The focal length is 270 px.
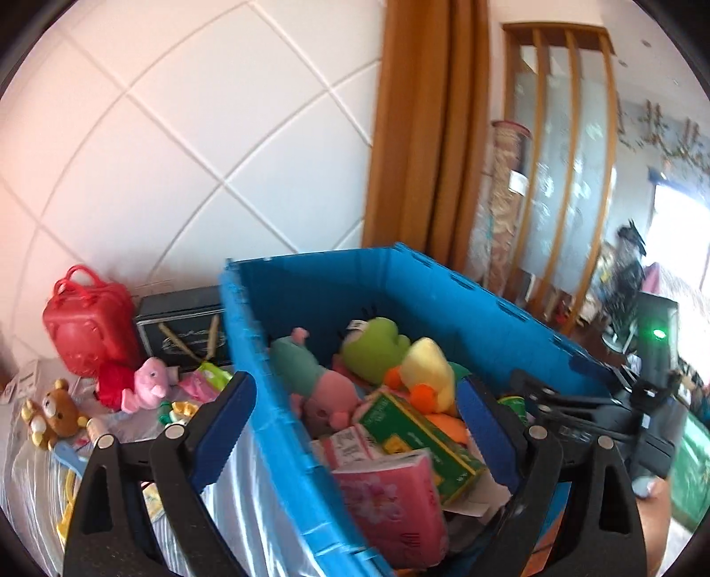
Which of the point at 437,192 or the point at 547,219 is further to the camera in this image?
the point at 547,219

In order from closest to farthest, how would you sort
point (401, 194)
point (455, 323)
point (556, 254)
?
point (455, 323), point (401, 194), point (556, 254)

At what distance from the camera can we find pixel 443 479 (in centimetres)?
22.3

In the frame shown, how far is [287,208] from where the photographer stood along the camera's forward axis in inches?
29.85

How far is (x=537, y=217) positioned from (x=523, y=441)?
1.513m

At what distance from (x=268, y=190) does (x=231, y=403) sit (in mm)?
732

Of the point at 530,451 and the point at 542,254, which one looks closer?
the point at 530,451

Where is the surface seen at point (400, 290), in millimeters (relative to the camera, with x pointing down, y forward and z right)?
(-22, 634, 110)

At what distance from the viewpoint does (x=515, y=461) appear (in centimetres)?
6.2

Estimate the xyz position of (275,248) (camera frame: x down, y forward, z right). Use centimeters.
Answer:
(-15.7, 79.7, -23.6)

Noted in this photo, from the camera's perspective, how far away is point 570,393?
0.297m

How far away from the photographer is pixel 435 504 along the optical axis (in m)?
0.188

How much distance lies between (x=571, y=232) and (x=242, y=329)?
145.8 centimetres

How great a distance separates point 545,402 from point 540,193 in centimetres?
144.0

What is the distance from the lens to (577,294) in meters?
1.002

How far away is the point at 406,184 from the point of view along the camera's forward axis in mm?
806

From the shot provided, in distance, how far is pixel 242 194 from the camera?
2.193 ft
